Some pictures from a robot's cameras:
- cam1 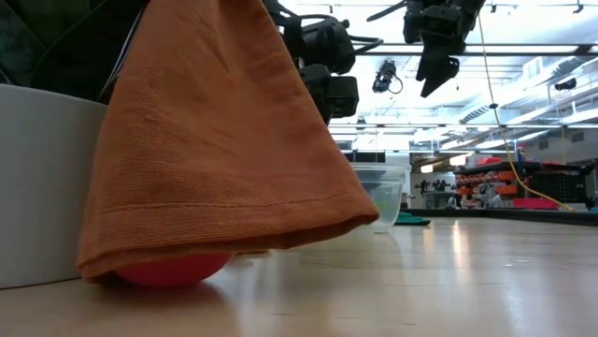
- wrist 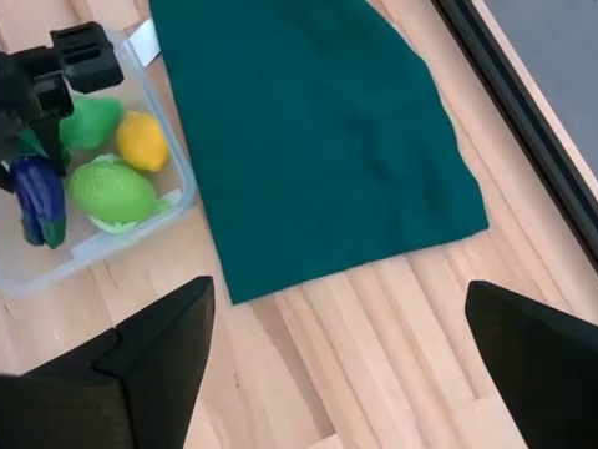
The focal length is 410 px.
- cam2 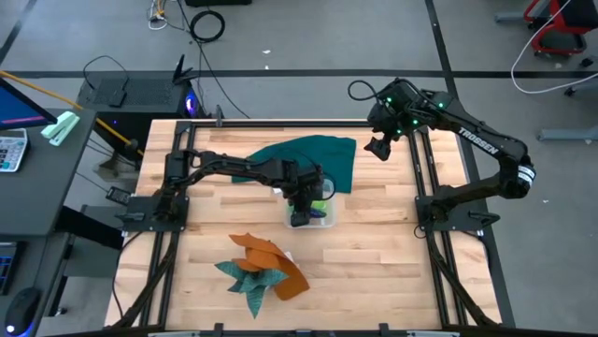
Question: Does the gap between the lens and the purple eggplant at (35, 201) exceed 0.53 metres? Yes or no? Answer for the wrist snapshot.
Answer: no

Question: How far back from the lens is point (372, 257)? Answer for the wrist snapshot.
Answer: I'd estimate 0.343 metres.

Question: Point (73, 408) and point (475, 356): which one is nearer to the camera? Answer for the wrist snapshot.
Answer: Point (73, 408) is closer.

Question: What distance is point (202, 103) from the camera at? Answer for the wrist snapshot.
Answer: I'd say 0.375 metres.

